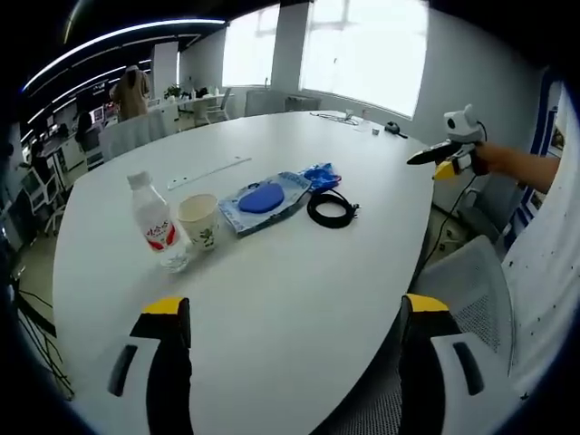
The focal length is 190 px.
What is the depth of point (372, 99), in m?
1.947
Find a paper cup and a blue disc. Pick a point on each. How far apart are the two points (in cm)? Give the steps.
Paper cup: at (198, 210), depth ~ 29.1 cm
Blue disc: at (266, 197), depth ~ 41.9 cm
Difference in the image plane ~ 10.5 cm
Depth difference = 41.9 - 29.1 = 12.8 cm
Straight-line distance = sqrt(difference in the image plane**2 + depth difference**2) = sqrt(10.5**2 + 12.8**2) = 16.6 cm
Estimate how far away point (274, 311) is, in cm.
24.4
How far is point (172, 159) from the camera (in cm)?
58.8
